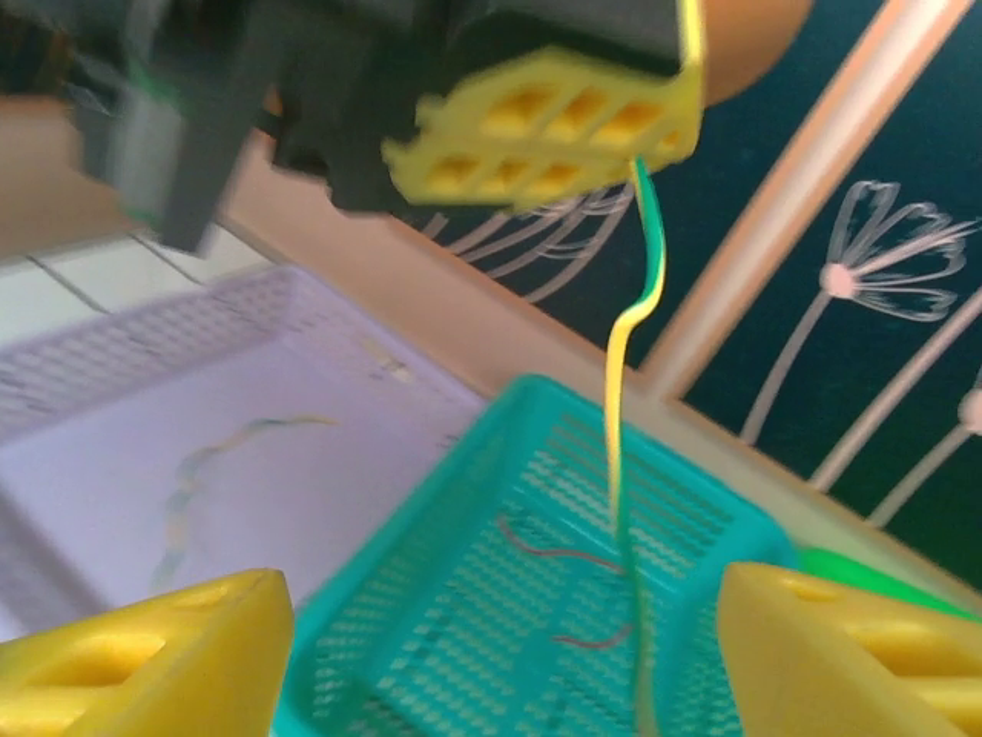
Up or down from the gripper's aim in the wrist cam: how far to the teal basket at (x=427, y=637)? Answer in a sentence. In the eye-in-hand camera, the up/down gap between the gripper's aim and the teal basket is 0.279 meters down.
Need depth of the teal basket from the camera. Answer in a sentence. Measured from the camera, the teal basket is 0.421 meters away.
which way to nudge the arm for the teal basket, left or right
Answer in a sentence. To reach the teal basket, the hand has to go left.
